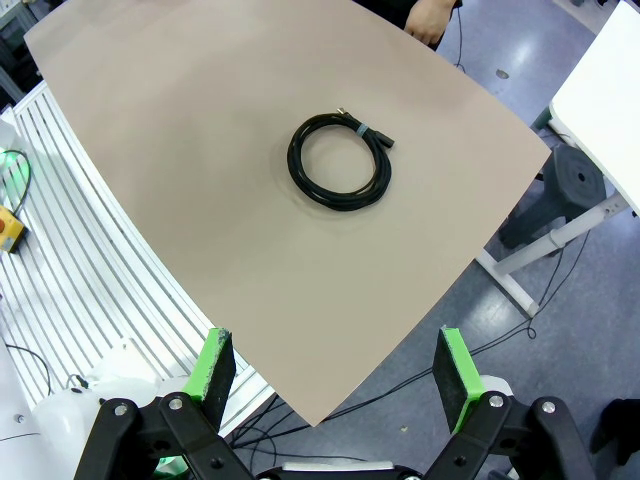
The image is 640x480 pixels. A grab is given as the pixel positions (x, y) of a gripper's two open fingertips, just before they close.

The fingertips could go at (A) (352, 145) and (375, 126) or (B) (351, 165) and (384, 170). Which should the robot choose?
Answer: A

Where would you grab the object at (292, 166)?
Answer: [[366, 166], [398, 172]]

